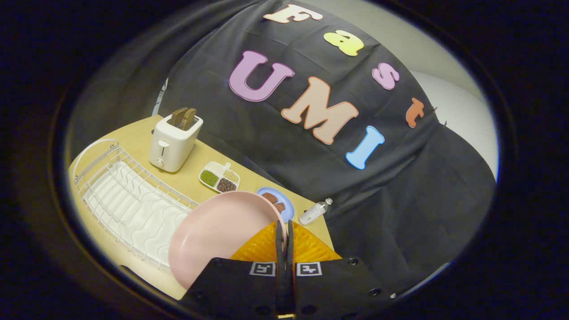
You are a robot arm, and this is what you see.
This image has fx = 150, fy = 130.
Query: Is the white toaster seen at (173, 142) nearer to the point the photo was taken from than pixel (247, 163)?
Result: Yes.
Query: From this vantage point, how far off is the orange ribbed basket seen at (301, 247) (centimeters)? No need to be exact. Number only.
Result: 9
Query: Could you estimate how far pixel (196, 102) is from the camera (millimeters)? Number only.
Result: 702
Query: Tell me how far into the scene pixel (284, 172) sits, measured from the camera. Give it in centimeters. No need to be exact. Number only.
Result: 91
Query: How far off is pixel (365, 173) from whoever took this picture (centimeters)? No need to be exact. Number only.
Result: 88
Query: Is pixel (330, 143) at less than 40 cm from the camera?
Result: No.
